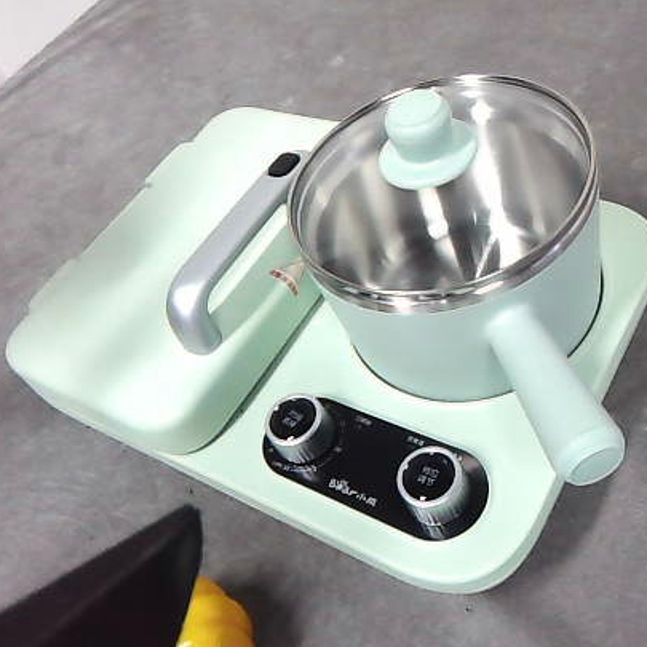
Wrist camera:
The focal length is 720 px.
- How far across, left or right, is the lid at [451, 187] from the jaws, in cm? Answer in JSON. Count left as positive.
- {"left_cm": -1.1}
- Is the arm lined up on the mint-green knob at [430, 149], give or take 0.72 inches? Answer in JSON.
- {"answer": false}
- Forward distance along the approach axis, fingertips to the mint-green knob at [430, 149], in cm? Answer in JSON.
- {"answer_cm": 24.0}
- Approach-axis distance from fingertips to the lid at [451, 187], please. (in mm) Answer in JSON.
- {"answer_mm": 249}
